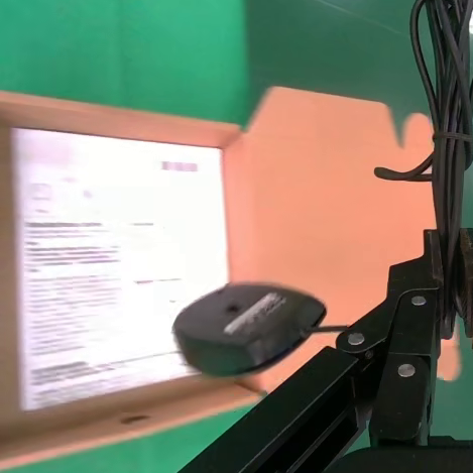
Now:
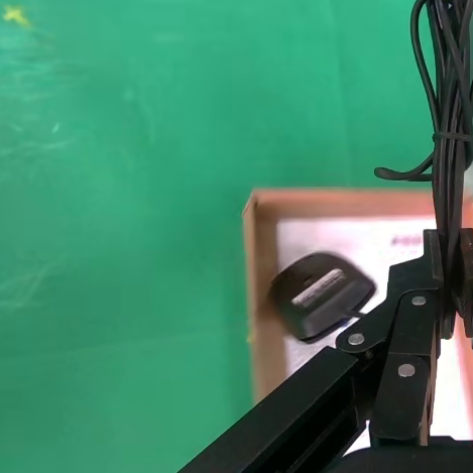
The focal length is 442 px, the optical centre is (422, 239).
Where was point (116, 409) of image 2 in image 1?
out of view
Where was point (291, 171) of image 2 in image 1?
[42, 81]
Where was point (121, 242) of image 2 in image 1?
out of view
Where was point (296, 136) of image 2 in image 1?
[49, 44]
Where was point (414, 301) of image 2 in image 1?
on the gripper
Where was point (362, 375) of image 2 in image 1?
on the gripper
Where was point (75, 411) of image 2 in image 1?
out of view
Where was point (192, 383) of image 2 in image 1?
out of view
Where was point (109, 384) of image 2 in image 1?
out of view
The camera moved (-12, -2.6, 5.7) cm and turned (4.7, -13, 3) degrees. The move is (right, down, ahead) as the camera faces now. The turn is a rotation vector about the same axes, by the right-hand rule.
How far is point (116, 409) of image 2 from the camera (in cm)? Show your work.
Same point in image 1: out of view, so can't triangulate
Depth ≈ 28.4 cm
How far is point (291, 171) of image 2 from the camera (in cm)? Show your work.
Same point in image 1: (42, 81)
Lens distortion: too large to triangulate
Depth ≈ 38.0 cm
